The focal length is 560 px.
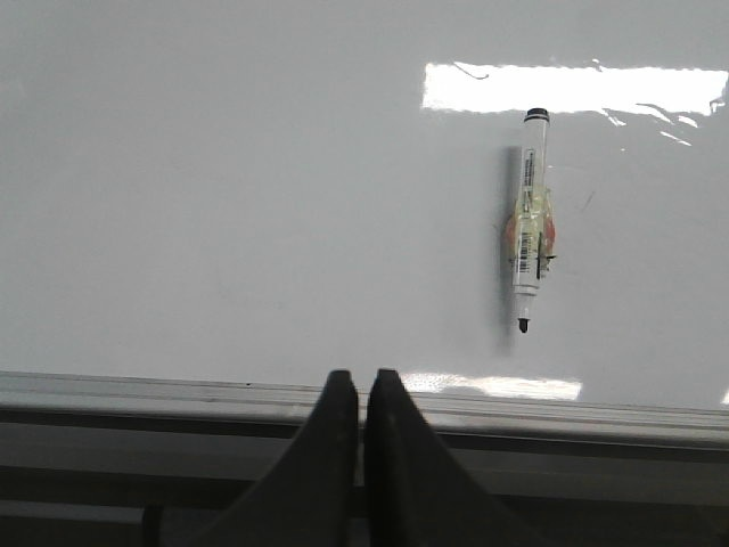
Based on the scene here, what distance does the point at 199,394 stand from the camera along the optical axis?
316 millimetres

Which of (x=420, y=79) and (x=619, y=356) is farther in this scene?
(x=420, y=79)

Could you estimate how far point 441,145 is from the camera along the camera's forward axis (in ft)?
1.20

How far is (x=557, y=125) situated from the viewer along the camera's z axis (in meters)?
0.37

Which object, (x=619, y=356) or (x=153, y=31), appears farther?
(x=153, y=31)

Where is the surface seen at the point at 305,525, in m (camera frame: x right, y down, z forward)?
(-0.007, 0.031, 0.064)

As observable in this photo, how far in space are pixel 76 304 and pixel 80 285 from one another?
0.45 inches

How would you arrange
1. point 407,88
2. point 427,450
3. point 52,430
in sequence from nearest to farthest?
point 427,450 → point 52,430 → point 407,88

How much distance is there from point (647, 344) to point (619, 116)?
0.15 metres

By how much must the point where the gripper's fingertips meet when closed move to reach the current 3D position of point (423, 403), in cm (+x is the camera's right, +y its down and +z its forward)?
(3.3, 5.4, 20.3)

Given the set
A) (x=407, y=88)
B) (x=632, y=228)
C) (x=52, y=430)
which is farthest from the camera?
(x=407, y=88)

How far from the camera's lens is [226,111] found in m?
0.37

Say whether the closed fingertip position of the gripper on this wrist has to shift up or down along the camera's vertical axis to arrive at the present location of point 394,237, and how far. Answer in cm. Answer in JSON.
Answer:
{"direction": "up", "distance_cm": 4.1}

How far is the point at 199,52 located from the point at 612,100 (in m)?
0.28

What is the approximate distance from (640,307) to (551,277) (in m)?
0.06

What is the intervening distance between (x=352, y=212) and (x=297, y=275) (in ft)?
0.17

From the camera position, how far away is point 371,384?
0.10 meters

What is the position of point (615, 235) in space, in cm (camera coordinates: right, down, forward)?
(15.6, -1.0, 35.2)

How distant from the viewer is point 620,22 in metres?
0.40

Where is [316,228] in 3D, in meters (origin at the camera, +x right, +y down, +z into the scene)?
(-0.030, -0.014, 0.348)

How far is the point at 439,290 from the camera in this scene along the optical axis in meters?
0.34

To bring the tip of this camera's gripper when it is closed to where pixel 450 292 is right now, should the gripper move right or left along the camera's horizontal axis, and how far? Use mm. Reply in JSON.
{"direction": "right", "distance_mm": 52}

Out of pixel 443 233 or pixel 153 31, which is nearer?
pixel 443 233

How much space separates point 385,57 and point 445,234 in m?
0.13

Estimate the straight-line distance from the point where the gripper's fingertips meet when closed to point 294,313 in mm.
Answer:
220

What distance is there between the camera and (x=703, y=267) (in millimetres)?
348

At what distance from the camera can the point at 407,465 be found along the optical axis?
0.258 ft
